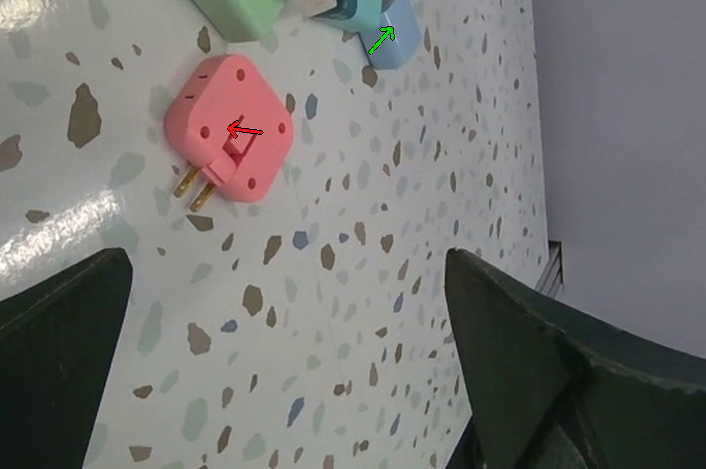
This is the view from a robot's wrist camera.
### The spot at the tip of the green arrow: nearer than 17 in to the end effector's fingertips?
Yes

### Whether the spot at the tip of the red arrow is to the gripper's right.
No

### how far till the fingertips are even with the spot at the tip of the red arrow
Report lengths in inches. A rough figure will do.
4

